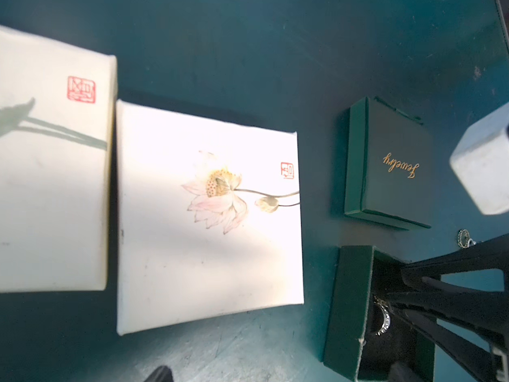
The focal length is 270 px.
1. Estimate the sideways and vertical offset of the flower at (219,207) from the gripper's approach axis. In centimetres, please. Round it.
Left: 3 centimetres and up: 3 centimetres.
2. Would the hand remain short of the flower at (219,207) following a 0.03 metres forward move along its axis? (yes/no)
Yes.
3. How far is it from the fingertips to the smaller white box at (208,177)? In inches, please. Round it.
3 inches.
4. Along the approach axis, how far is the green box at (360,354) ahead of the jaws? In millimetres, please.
50 millimetres.
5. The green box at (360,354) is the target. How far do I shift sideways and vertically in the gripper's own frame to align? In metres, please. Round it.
Right: 0.05 metres and down: 0.06 metres.
